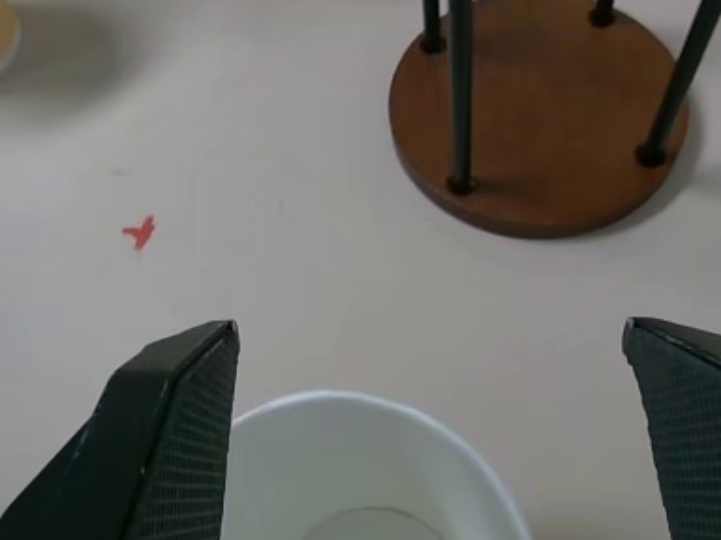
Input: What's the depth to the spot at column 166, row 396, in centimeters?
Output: 7.5cm
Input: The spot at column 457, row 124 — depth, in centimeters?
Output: 22.5cm
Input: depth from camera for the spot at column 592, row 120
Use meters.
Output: 0.267m
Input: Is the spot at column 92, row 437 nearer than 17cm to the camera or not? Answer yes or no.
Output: Yes
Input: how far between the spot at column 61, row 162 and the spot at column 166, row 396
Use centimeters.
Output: 24.0cm
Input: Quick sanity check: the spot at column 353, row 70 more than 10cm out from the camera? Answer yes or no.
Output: Yes
